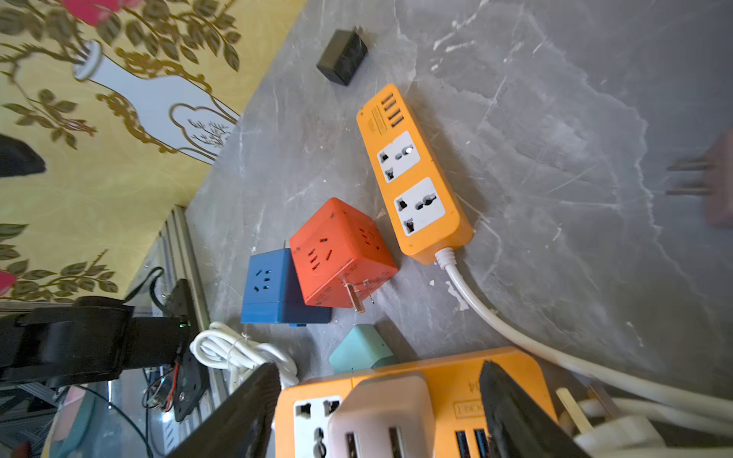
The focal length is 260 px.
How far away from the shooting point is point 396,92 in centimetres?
24.2

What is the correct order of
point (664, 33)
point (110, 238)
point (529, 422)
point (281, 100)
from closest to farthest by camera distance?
1. point (529, 422)
2. point (664, 33)
3. point (281, 100)
4. point (110, 238)

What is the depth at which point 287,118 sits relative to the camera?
0.409m

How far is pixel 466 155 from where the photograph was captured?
21.8 cm

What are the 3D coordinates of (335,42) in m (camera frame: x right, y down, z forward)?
(-0.048, -0.225, 0.331)

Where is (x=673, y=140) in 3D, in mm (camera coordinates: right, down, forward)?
(174, -49, 148)

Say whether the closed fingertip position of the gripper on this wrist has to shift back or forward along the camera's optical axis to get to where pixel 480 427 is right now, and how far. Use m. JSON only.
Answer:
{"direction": "forward", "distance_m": 0.034}

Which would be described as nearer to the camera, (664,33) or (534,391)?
(534,391)

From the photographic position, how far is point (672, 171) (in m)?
0.145

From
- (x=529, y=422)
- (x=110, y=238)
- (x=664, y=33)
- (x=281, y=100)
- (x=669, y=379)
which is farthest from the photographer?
(x=110, y=238)

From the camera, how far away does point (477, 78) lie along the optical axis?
0.232 meters

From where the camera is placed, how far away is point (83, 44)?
380 millimetres

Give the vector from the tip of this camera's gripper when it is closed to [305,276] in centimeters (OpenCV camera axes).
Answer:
(-5.4, -1.7, 10.9)

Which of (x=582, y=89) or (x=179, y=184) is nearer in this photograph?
(x=582, y=89)

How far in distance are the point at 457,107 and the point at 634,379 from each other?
212 millimetres

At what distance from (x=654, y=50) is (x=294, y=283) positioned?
297mm

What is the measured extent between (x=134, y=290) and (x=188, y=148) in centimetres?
32.1

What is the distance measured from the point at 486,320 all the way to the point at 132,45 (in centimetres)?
61.1

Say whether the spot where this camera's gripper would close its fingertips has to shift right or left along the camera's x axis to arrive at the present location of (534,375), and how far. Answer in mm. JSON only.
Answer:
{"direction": "right", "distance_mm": 81}

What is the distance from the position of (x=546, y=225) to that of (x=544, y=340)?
6.8 cm

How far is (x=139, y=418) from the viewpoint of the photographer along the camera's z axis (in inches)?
16.38

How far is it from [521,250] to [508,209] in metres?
0.029

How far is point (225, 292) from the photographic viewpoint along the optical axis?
0.375m

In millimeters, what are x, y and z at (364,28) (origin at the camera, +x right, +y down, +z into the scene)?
(-11, -259, 353)

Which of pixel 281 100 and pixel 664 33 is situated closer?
pixel 664 33

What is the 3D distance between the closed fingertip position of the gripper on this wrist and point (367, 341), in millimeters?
108

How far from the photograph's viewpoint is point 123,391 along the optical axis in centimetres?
48.0
